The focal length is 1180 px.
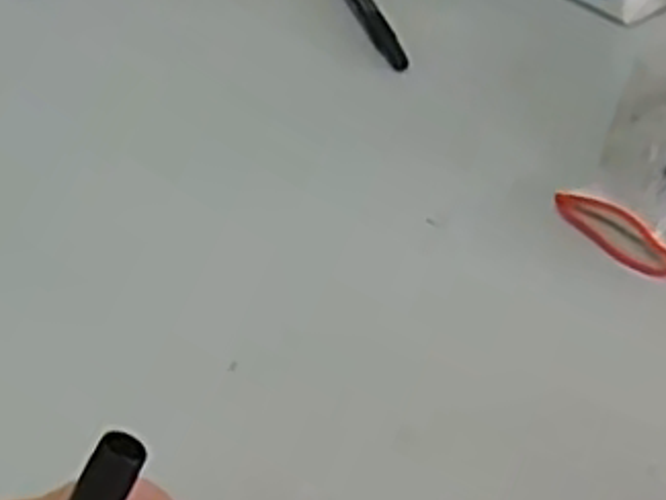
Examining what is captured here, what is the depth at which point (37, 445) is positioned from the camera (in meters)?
0.738

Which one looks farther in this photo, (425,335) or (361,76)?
(361,76)

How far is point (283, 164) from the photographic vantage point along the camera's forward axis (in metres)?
0.687

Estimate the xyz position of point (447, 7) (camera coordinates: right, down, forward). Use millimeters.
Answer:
(72, -151, 726)

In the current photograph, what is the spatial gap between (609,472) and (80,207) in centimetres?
34.8

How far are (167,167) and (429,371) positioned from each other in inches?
8.31

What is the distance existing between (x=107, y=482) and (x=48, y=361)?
16.86 inches

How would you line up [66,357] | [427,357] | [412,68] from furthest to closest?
[66,357] → [412,68] → [427,357]

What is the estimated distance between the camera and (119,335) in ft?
2.404

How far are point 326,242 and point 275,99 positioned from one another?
0.328ft

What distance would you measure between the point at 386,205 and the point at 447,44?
0.393 feet

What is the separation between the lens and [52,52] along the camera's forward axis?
0.702 meters

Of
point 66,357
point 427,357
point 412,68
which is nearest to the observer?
point 427,357

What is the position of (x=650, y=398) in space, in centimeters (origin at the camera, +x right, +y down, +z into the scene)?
(14.4, 6.7, 54.0)

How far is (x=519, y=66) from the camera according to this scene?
670mm

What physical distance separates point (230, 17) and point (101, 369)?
231 millimetres

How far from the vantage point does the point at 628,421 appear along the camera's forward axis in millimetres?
542

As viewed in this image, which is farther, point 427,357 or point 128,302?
point 128,302

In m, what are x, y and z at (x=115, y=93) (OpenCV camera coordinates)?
(-0.128, -0.093, 0.696)

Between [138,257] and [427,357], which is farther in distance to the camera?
[138,257]

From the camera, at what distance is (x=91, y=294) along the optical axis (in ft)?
2.384

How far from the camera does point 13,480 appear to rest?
29.12 inches

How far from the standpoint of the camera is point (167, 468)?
2.371 feet
